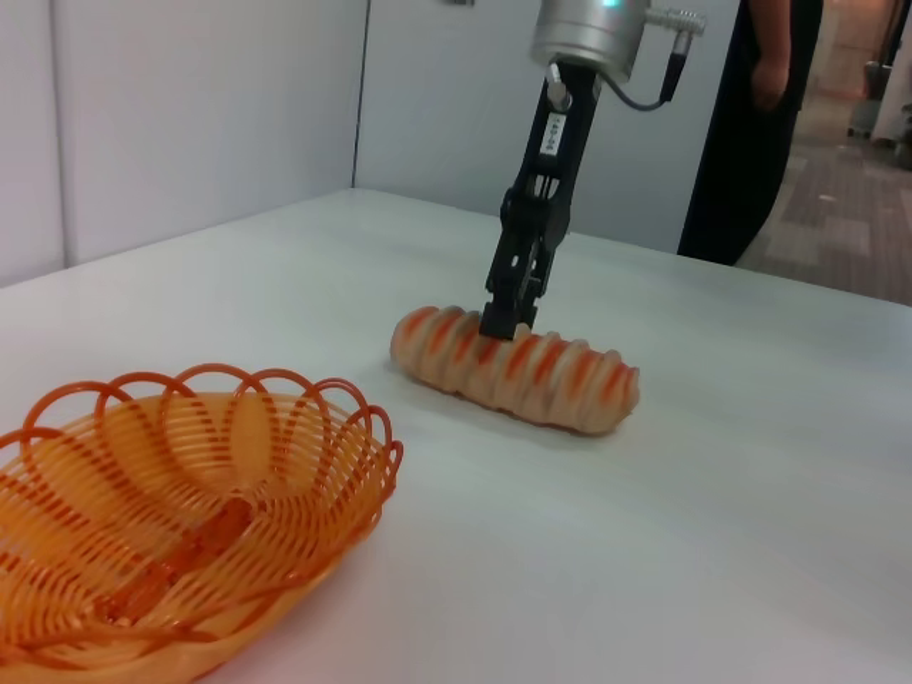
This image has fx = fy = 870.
What's the distance between the basket at pixel (173, 520) and the bread at pixel (543, 378)? No need to be exact. Tell me briefly. Answer: Approximately 21 centimetres.
Verify: width of the bread > 10 centimetres? Answer: no
Give me a length estimate for the bread. No need to be exact. Tell me briefly. Answer: Looks like 14 centimetres.
Tell me the distance from the viewpoint to the bread. No need to be exact. Tell me briefly. Answer: 47 centimetres.
From the camera, how far is the basket? No need to be exact. Tell me briefly. Answer: Approximately 35 centimetres.
